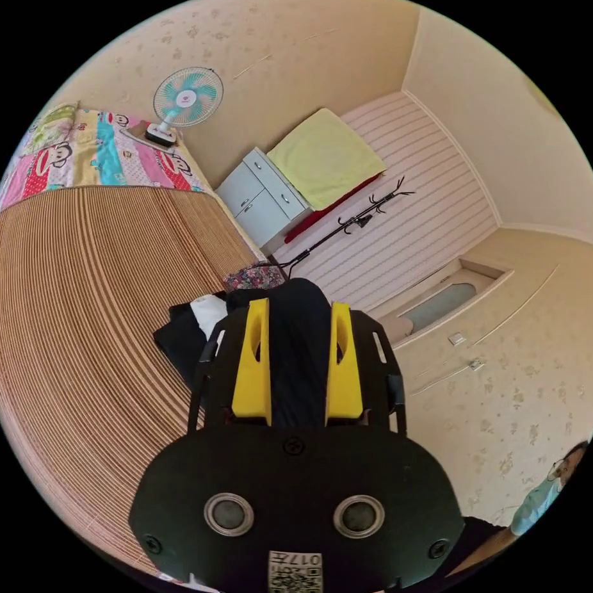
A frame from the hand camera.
Let me know the depth of point <442, 319>. I need it in m. -> 1.22
i need the depth for point <323, 260>
I need it in m. -> 2.40
When you look at this photo, can you tell me which of the two, point <172, 353> or point <402, 292>, is positioned farther away from the camera that took it? -> point <402, 292>
Tell me if point <382, 248> is nearer to the camera than 1 metre. Answer yes or no. -> No.
How far does point <337, 242> lie from the point of view of this shot in m? -> 2.28
